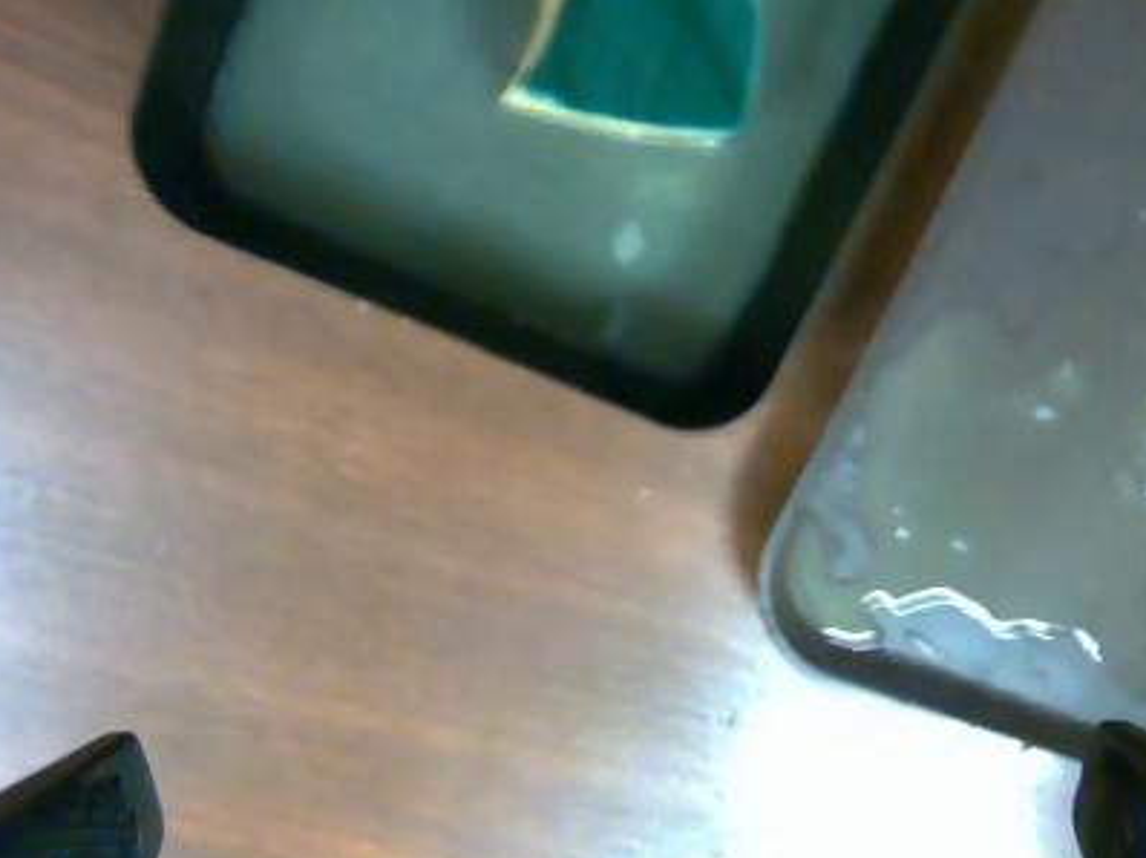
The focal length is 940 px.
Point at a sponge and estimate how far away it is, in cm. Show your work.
Pixel: (643, 53)
Edges: (534, 37), (758, 37)
Span in the image = 758 − 534 = 224 px
Physical span ≈ 6.1 cm
Depth = focal length × physical span ÷ span in the image = 940 × 6.1 ÷ 224 = 25.6 cm
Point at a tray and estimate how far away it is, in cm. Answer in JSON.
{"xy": [626, 260], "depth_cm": 29.8}
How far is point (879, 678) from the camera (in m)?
0.353
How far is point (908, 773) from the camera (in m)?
0.373
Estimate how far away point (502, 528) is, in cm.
32.3
